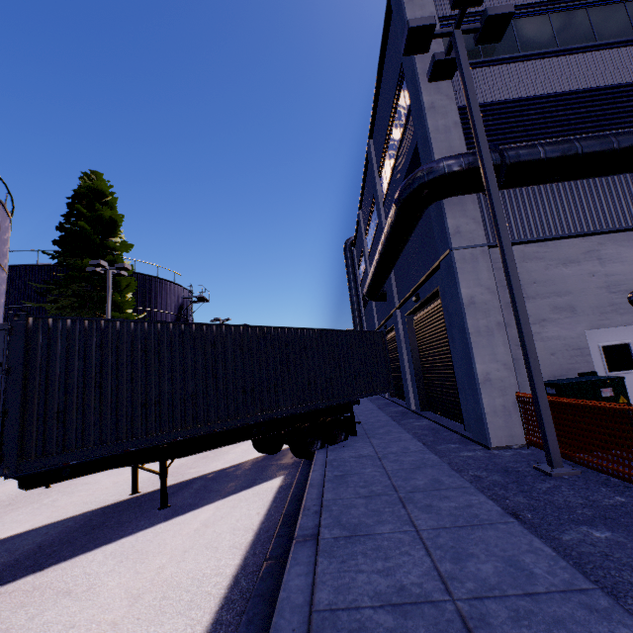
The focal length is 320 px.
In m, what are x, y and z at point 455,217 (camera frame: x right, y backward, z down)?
(3.78, -8.60, -2.70)

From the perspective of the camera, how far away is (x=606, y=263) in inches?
329

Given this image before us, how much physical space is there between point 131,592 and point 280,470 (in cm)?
467

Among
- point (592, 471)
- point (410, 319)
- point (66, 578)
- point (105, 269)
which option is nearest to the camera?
point (66, 578)

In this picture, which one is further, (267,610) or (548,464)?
(548,464)

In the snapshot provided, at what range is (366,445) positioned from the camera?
877 centimetres

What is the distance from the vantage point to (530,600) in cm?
266

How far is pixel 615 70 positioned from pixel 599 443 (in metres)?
11.0

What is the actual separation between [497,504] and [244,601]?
11.4ft

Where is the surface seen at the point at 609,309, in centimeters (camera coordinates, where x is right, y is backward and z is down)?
(755, -815, -19)

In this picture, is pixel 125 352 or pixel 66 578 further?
pixel 125 352

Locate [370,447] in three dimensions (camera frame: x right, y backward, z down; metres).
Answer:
(1.45, -8.49, 3.52)

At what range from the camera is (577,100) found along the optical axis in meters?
9.24

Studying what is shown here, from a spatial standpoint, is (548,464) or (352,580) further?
(548,464)

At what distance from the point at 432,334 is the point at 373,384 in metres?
3.18

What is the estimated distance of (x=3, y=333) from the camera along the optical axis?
497 cm

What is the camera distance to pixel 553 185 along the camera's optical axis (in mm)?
8820

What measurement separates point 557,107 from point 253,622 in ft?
43.8

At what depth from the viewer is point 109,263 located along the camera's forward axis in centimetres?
2075

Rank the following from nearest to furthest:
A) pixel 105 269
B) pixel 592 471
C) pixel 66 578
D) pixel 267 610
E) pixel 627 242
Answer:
1. pixel 267 610
2. pixel 66 578
3. pixel 592 471
4. pixel 627 242
5. pixel 105 269

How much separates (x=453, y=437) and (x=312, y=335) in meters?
5.10

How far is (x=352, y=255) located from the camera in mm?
32875

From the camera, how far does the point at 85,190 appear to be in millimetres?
21016
